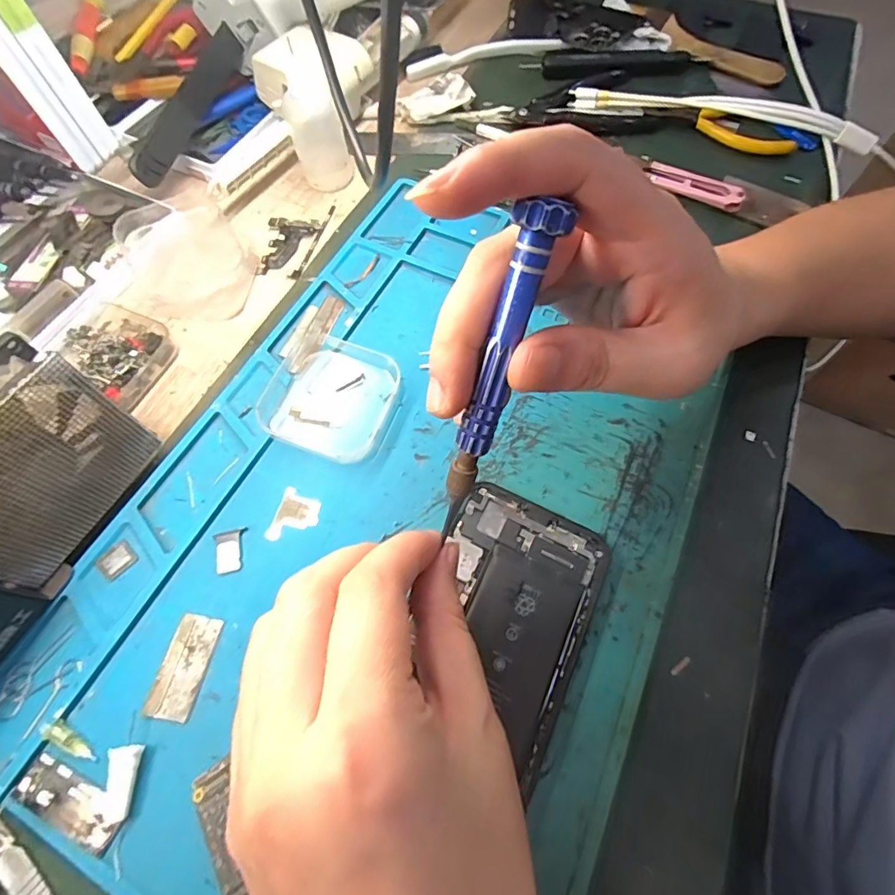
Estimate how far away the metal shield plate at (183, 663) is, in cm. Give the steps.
Opposite edges: (205, 616), (162, 721)
True span ≈ 4.8 cm
Span in pixels = √((205 - 162)² + (721 - 616)²) = 113 px
Focal length ≈ 500 px
Depth = focal length × true span / span in pixels = 500 × 4.8 / 113 = 21.2 cm
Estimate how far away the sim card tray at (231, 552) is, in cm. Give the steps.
Opposite edges: (229, 531), (230, 574)
True span ≈ 2.0 cm
Span in pixels = √((230 - 229)² + (574 - 531)²) = 43 px
Depth = focal length × true span / span in pixels = 500 × 2.0 / 43 = 23.3 cm
